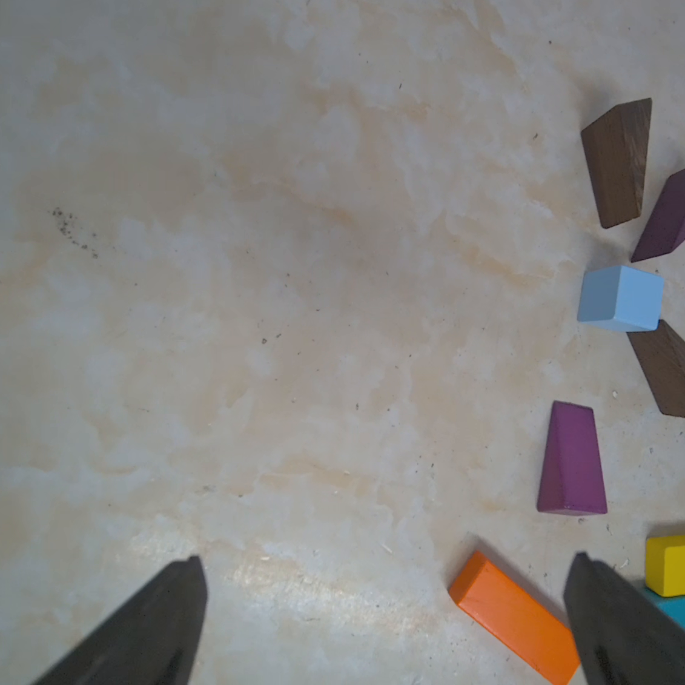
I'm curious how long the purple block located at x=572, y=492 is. Around 6.1 cm long.
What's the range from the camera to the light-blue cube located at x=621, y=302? It's roughly 22.7 cm from the lens.
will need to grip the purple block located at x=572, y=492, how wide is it It measures about 3.2 cm.
